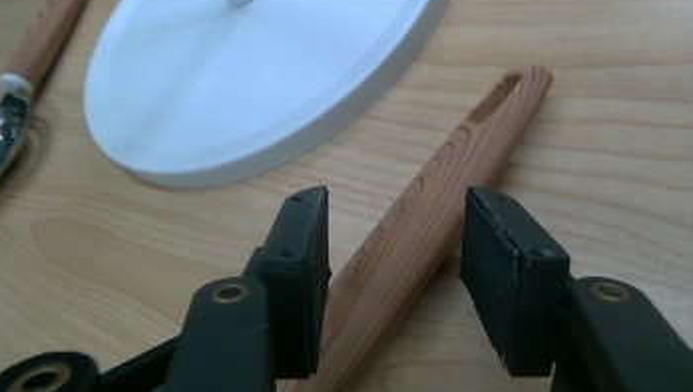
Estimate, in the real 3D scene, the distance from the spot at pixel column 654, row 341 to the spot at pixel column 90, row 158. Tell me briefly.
Roughly 25.4 cm.
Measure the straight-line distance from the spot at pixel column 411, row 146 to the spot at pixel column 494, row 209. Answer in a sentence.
They're about 7.1 cm apart.
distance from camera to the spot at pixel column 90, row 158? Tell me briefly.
Approximately 23.4 cm.
